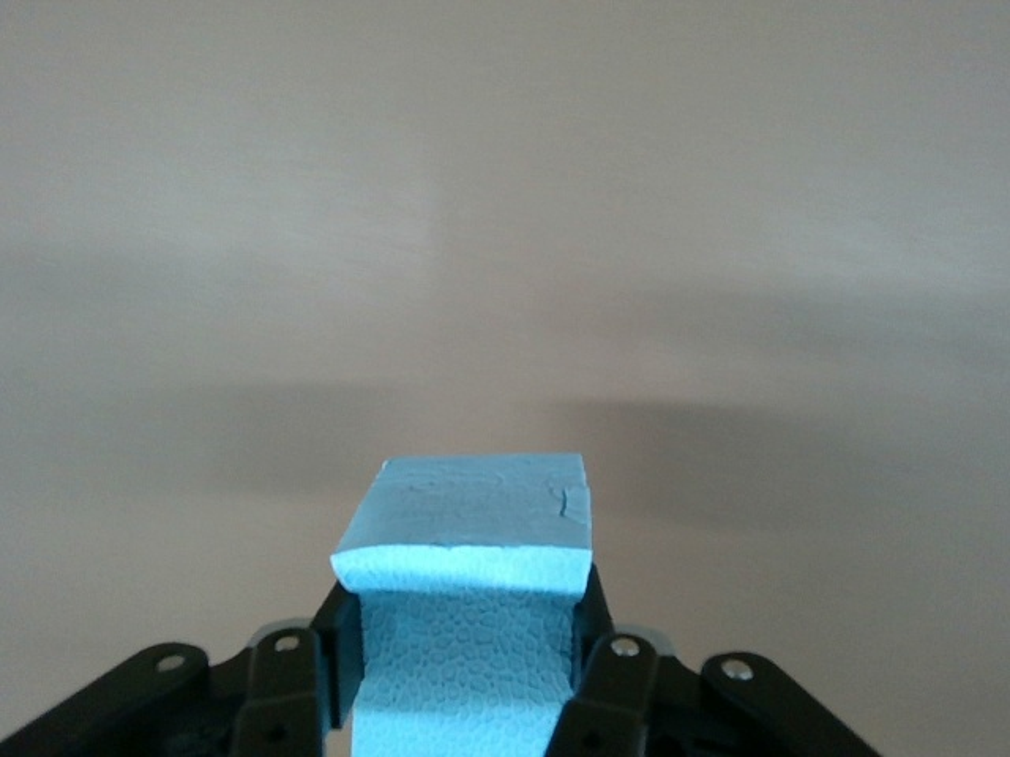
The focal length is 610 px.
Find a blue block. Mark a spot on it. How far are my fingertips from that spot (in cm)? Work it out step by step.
Where the fingertips would meet: at (471, 616), depth ≈ 16.4 cm
Blue block: at (464, 552), depth ≈ 13.4 cm
Ahead = object depth − fingertip depth = 13.4 − 16.4 = -3.0 cm
Right of the fingertips ≈ 0.0 cm
Down from the fingertips ≈ -2.5 cm
Straight-line distance = √(ahead² + right² + down²) = √((-3.0)² + 0.0² + (-2.5)²) = 3.9 cm
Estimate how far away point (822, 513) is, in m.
0.345
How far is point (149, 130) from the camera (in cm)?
32.3
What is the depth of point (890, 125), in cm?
30.5
